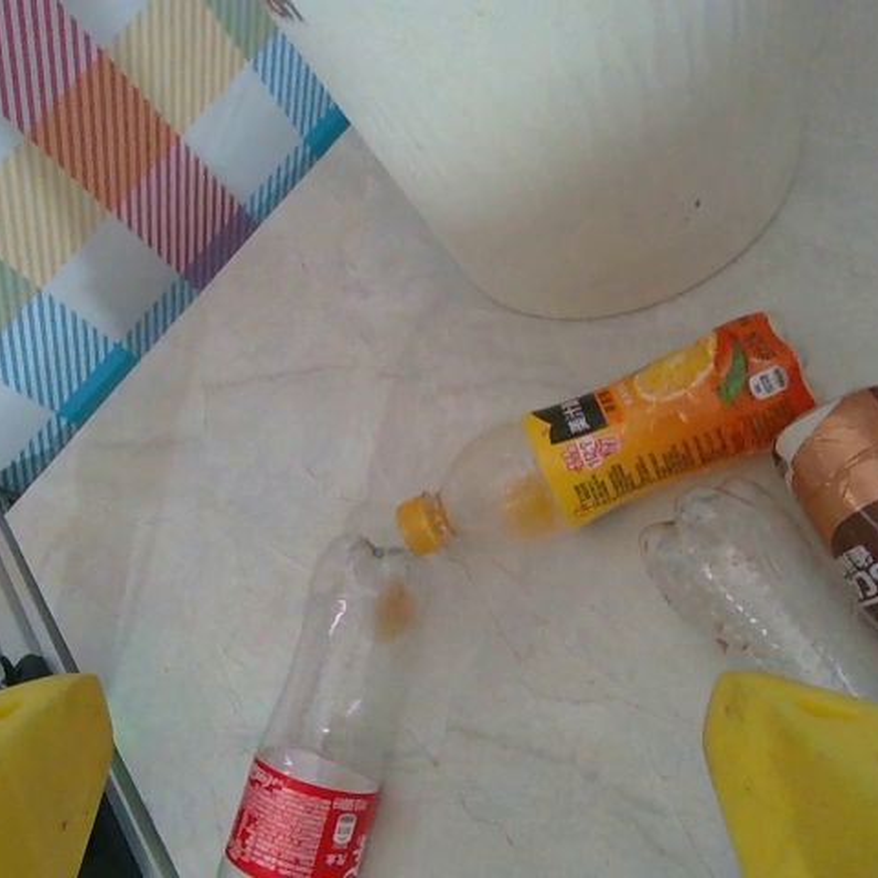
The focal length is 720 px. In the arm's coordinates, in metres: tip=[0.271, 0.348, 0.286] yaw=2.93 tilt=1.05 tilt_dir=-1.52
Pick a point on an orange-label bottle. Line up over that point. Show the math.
Orange-label bottle: pixel (642, 430)
Going straight down, the gripper lands at: (672, 818)
Offset right in the picture ≈ 0.023 m, after correcting for the viewing angle (in raw pixels, the point is left of the landing spot)
Offset up in the picture ≈ 0.154 m
Picture right, in the arm's axes = (cos(yaw), sin(yaw)) = (cos(2.93), sin(2.93)) = (-0.978, 0.210)
Picture up, in the arm's axes = (-sin(yaw), cos(yaw)) = (-0.210, -0.978)
Move = offset right × picture right + offset up × picture up = 0.023 × (-0.978, 0.210) + 0.154 × (-0.210, -0.978) = (-0.055, -0.146) m
Target = tip + move = (0.271, 0.348) + (-0.055, -0.146) = (0.216, 0.202) m
Length of the move = √((-0.055)² + (-0.146)²) = 0.156 m
Already lined up (within 0.02 m)? 0.156 ≥ 0.02, so no
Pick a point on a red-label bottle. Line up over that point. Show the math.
Red-label bottle: pixel (317, 778)
Going straight down, the gripper lands at: (672, 818)
Offset right in the picture ≈ -0.149 m
Offset up in the picture ≈ 0.019 m
Picture right, in the arm's axes = (cos(yaw), sin(yaw)) = (cos(2.93), sin(2.93)) = (-0.978, 0.210)
Picture up, in the arm's axes = (-sin(yaw), cos(yaw)) = (-0.210, -0.978)
Move = offset right × picture right + offset up × picture up = -0.149 × (-0.978, 0.210) + 0.019 × (-0.210, -0.978) = (0.142, -0.050) m
Target = tip + move = (0.271, 0.348) + (0.142, -0.050) = (0.413, 0.298) m
Length of the move = √(0.142² + (-0.050)²) = 0.151 m
Already lined up (within 0.02 m)? 0.151 ≥ 0.02, so no
